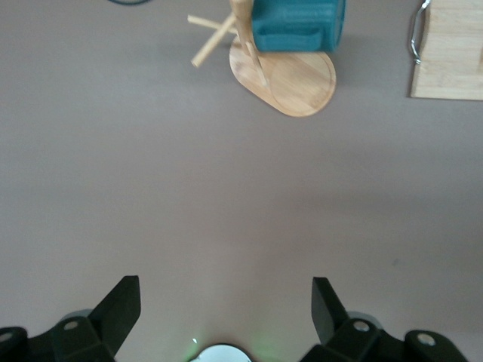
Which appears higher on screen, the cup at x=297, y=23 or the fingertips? The cup at x=297, y=23
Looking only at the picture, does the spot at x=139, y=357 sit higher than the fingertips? No
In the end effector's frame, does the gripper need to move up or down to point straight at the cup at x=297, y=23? Up
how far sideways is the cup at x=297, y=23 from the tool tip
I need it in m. Right 0.074 m
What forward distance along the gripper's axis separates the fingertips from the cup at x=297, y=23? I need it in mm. 201 mm
